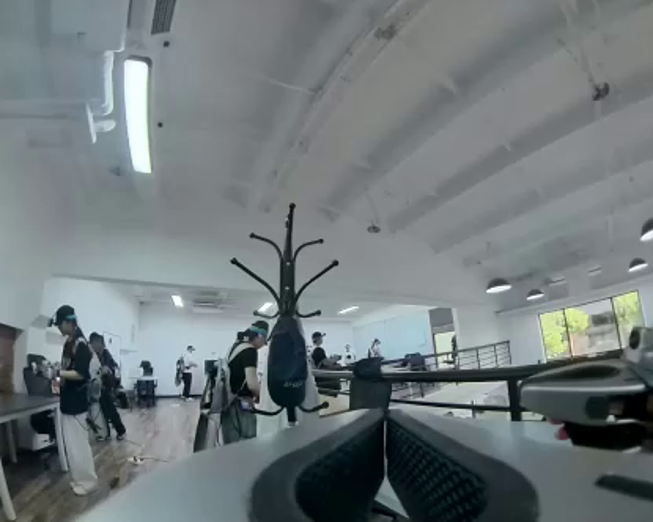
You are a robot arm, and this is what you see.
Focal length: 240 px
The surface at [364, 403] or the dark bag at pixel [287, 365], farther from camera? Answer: The surface at [364, 403].
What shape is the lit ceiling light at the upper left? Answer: It is a long, narrow rectangle.
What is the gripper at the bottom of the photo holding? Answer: Nothing
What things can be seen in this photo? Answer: There are several people, a coat rack with a dark bag, tables, railings, ceiling lights, a window and a gripper.
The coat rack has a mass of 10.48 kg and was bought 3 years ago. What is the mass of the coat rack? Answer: 10.48 kg
